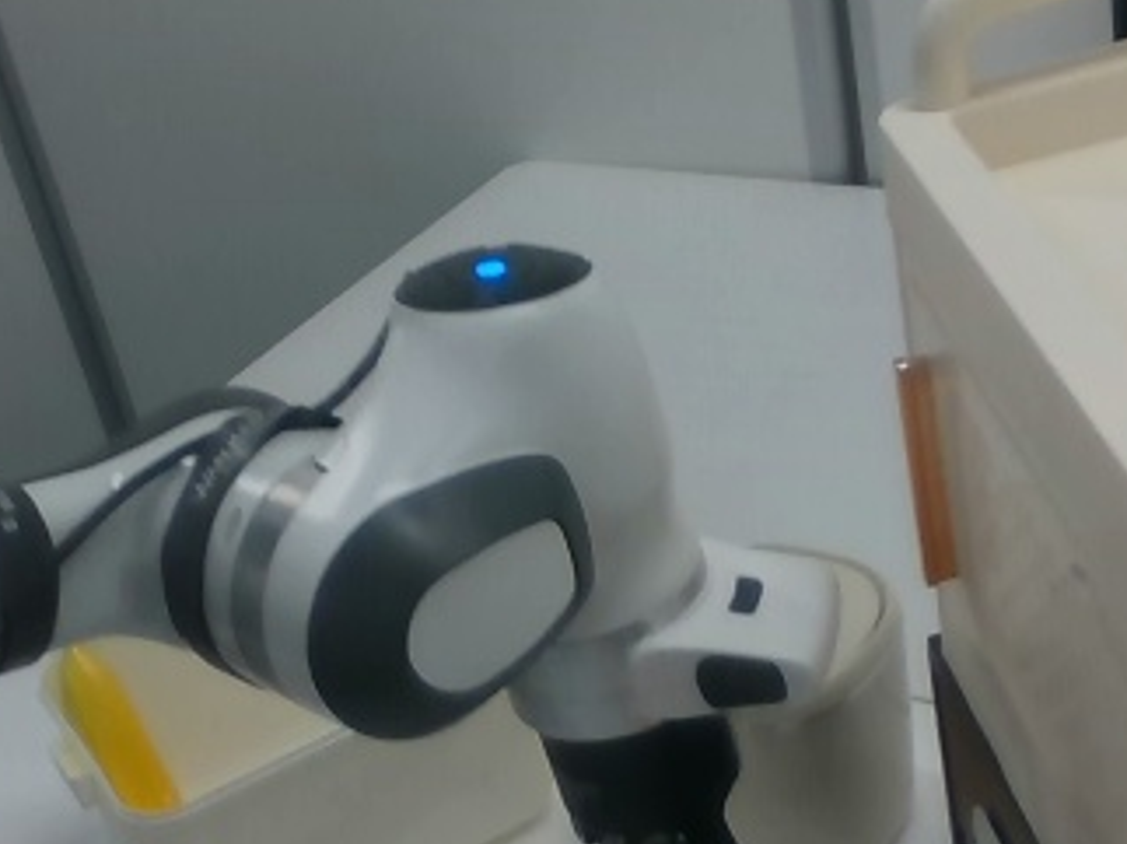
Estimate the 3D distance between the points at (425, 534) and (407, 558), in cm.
1.0
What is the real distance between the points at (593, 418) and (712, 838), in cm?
19.5
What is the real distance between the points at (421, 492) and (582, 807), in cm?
18.9
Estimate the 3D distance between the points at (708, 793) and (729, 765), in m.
0.016
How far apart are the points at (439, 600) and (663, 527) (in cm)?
11.6
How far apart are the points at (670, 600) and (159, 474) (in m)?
0.189
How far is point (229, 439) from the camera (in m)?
0.752
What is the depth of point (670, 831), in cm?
82.1
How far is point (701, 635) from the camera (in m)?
0.767
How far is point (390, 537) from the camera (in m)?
0.684
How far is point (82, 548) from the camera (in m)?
0.744
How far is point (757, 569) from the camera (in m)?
0.797
